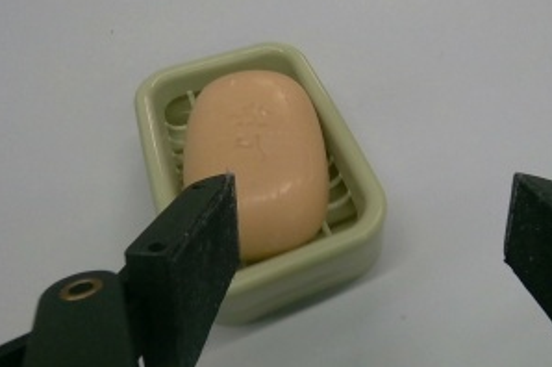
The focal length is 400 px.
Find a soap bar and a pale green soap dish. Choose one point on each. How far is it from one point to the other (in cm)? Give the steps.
Soap bar: at (254, 139), depth: about 16.1 cm
Pale green soap dish: at (276, 282), depth: about 14.4 cm
Difference in the image plane: about 5.4 cm
Depth difference = 16.1 - 14.4 = 1.7 cm
Straight-line distance = sqrt(difference in the image plane^2 + depth difference^2) = sqrt(5.4^2 + 1.7^2) = 5.7 cm
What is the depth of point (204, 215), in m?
0.078
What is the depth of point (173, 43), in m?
0.254
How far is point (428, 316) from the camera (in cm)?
16.3
